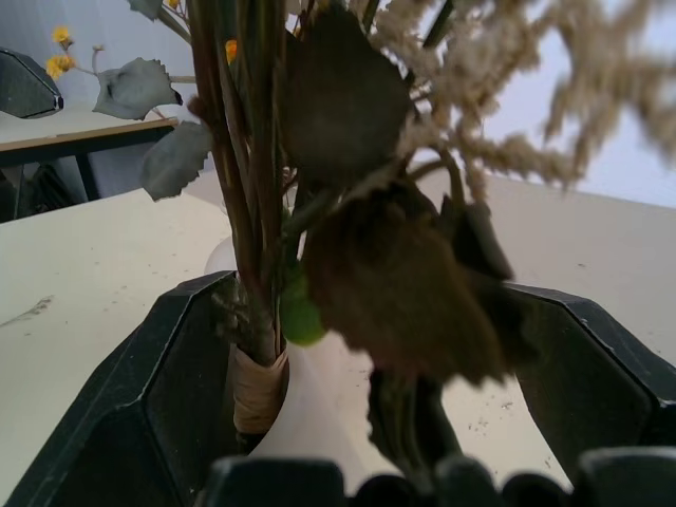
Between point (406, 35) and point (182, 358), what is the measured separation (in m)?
0.068

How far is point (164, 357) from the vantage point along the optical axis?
6.4cm

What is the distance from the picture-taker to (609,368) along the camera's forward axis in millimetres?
65

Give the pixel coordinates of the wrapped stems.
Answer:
(256,380)

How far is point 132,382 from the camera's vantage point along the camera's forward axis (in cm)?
6.0

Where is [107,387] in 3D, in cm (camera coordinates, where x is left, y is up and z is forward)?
(3.3, -1.9, 6.0)

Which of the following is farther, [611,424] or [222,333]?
[222,333]

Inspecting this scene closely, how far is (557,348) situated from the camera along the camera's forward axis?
0.251 ft

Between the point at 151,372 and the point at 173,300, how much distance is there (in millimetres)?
18

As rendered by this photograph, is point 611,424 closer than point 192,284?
Yes

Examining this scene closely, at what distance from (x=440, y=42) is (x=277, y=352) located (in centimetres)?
8.5

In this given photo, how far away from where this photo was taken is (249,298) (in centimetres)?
9.8

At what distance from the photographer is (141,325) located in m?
0.071

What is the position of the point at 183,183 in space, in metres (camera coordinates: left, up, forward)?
(0.036, 0.017, 0.101)

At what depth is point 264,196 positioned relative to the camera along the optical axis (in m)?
0.086

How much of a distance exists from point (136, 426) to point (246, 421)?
0.293 feet

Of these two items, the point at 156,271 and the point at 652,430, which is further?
the point at 156,271

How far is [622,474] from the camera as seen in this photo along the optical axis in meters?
0.049
